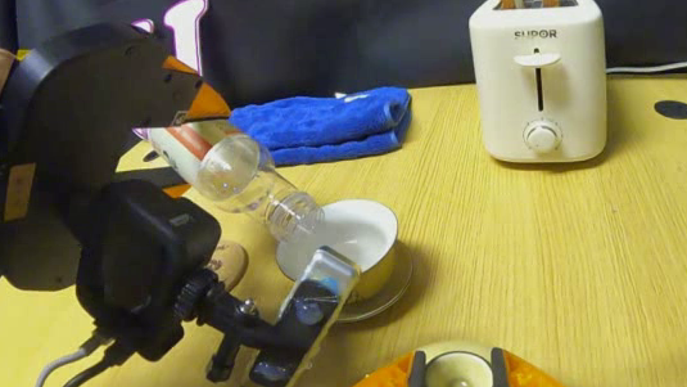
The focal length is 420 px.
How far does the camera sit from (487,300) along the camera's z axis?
26.3 cm

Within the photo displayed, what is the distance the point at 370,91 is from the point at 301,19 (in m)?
0.193

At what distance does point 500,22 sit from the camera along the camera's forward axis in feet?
1.014

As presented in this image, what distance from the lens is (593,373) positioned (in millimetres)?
183

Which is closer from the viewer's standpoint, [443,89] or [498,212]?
[498,212]

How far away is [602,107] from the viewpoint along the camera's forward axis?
1.033 ft

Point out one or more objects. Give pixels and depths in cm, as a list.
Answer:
- toaster (538, 76): 31.3 cm
- small lid (457, 378): 12.5 cm

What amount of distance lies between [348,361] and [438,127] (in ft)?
1.194

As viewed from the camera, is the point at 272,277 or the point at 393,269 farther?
the point at 272,277

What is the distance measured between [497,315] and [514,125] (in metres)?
0.208

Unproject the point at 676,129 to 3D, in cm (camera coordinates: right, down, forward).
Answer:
(37.0, -8.5, 34.9)

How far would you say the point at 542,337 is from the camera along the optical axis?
8.64 inches

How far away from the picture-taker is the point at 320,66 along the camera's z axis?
70.6 cm

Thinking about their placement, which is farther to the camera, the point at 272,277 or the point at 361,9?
the point at 361,9

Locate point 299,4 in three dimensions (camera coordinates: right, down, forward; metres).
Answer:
(-0.095, -0.357, 0.636)

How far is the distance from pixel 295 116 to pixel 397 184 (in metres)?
0.263

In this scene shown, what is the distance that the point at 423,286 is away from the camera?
296mm

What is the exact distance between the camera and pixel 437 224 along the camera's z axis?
13.86 inches
